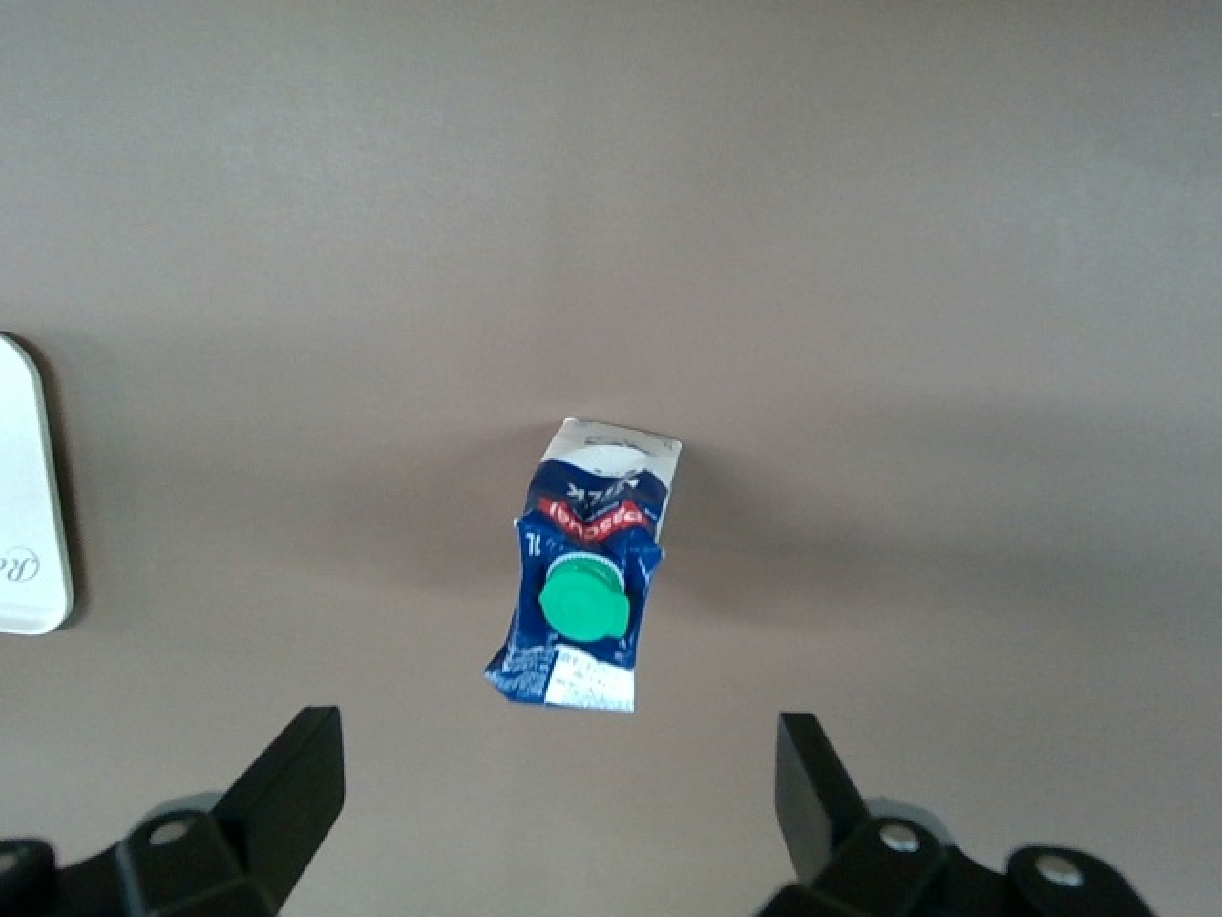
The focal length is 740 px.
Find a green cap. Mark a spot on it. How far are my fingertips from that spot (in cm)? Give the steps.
Where the fingertips would meet: pixel (567, 730), depth ≈ 16.4 cm
Green cap: pixel (583, 600), depth ≈ 28.2 cm
Forward = object depth - fingertip depth = 28.2 - 16.4 = 11.8 cm
Right of the fingertips ≈ -0.2 cm
Down from the fingertips ≈ -0.7 cm
Distance = √(forward² + right² + down²) = √(11.8² + (-0.2)² + (-0.7)²) = 11.8 cm
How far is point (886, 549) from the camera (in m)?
0.47
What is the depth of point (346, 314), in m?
0.46
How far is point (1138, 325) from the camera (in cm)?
41.9
